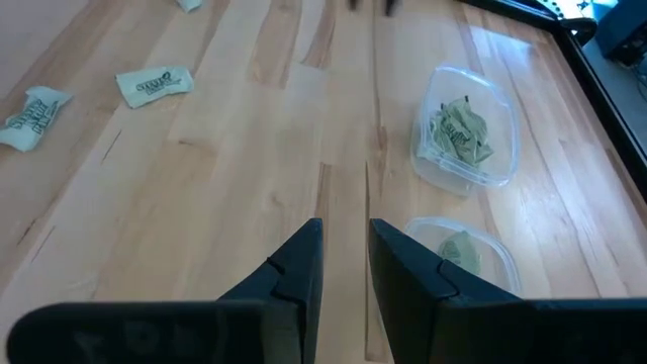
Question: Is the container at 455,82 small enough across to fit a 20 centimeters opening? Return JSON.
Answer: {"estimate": true}

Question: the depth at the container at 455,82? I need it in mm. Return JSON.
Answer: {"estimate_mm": 357}

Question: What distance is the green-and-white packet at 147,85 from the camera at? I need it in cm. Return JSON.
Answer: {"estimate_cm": 28.5}

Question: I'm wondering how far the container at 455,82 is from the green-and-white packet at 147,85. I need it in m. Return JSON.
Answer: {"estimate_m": 0.307}

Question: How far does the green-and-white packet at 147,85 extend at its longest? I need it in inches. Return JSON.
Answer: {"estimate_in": 2.4}

